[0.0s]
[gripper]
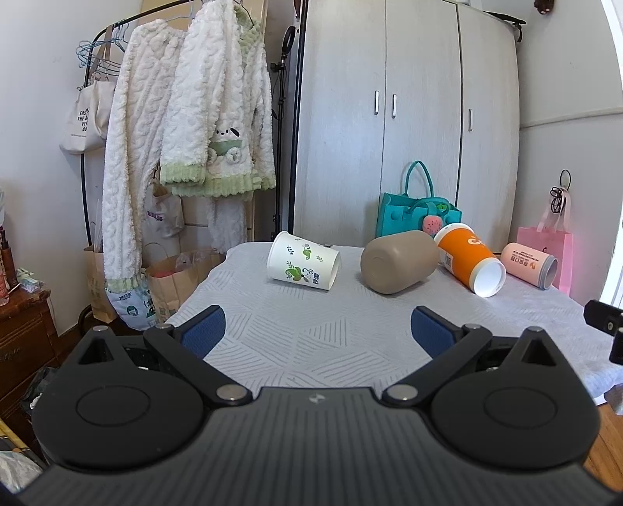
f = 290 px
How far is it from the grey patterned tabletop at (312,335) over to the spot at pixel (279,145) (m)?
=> ~1.171 m.
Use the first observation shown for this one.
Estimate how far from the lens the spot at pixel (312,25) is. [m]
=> ~0.912 m.
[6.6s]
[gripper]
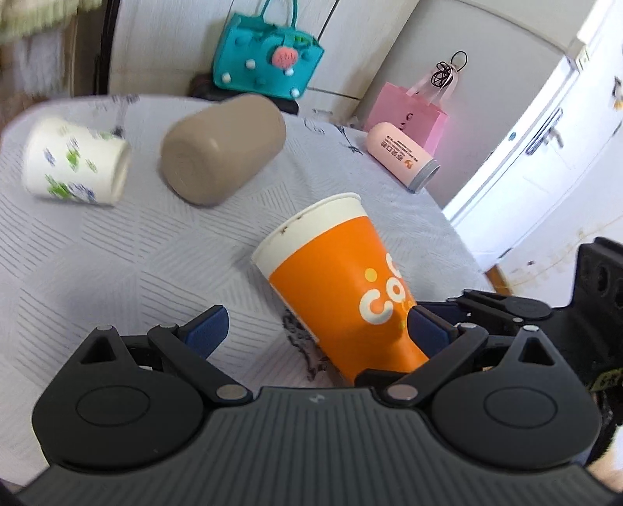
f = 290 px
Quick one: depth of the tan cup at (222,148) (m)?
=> ~0.197 m.
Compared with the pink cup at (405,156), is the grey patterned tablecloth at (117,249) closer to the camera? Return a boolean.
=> True
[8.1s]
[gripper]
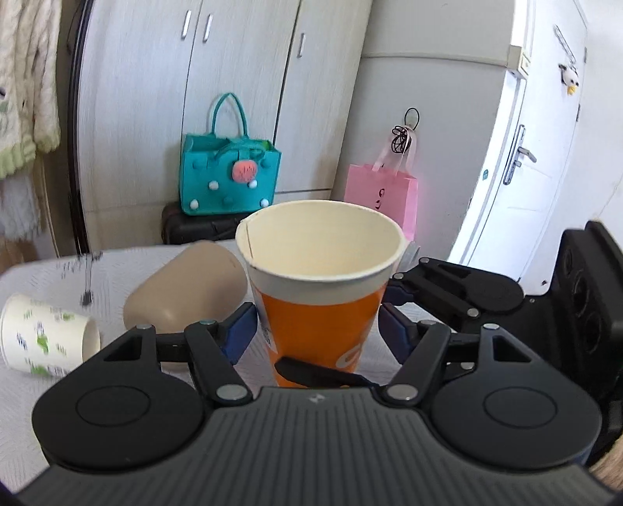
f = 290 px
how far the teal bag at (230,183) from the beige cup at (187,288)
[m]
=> ~0.640 m.
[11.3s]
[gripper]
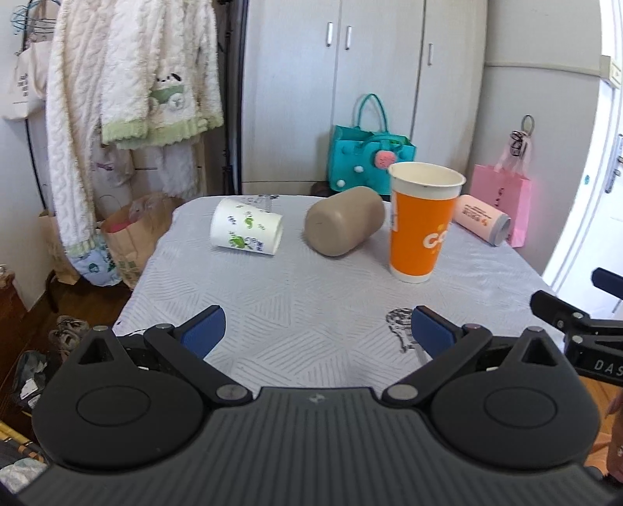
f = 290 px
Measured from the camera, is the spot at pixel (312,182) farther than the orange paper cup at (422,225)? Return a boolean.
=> True
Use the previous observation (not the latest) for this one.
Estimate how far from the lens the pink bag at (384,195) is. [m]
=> ~0.987 m.
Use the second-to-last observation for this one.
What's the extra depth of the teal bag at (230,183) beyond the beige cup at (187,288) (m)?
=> ~0.590 m.
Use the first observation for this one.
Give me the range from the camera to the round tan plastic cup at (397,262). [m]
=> ~0.341 m.
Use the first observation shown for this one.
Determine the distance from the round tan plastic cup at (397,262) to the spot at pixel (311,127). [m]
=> ~0.839 m.
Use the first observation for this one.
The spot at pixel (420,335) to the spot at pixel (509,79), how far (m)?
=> ~1.462 m.
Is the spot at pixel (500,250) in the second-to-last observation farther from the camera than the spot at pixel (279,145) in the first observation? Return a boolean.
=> False
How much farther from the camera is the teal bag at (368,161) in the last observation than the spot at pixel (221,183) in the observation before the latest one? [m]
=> 0.159 m.
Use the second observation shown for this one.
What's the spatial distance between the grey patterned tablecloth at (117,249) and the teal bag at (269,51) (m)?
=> ~0.708 m.
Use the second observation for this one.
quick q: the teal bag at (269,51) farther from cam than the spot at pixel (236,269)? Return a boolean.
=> True
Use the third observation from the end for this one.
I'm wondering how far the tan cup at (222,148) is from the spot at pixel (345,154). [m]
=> ~0.240 m.
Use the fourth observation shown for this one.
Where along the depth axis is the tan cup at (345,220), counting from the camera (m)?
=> ~0.352 m.
